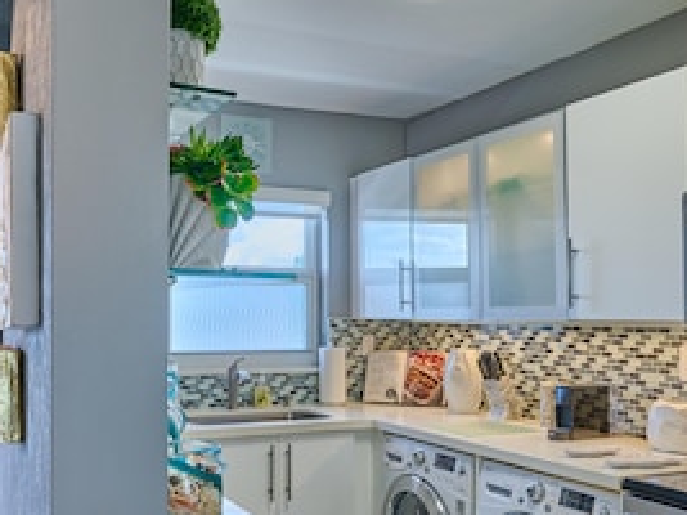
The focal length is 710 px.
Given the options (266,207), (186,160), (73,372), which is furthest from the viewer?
(266,207)

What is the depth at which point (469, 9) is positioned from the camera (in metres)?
2.77

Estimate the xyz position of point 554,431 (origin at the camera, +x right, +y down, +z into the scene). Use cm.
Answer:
(78, 69, 299)

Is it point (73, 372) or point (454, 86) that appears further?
point (454, 86)

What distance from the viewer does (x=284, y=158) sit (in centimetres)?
382

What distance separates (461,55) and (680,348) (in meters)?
1.44

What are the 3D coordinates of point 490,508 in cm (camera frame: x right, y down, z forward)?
(49, 91, 267)

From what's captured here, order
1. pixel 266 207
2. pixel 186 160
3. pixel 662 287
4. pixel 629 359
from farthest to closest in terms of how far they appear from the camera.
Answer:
pixel 266 207, pixel 629 359, pixel 662 287, pixel 186 160

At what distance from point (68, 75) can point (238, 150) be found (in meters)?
0.33

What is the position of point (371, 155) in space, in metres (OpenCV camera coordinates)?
(0.11, -0.55, 4.13)

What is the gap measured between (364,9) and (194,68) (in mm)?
1622

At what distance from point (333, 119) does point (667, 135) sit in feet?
5.84

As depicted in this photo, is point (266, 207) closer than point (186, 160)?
No

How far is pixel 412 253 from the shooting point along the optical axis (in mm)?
3683

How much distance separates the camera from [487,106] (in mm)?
3752

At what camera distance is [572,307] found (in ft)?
9.60

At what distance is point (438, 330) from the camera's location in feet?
13.1

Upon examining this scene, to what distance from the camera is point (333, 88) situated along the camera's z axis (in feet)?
11.8

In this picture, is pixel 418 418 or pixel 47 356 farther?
pixel 418 418

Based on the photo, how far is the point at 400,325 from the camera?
13.4 ft

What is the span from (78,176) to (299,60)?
2363mm

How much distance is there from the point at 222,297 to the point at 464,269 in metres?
1.18

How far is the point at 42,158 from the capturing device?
971 mm
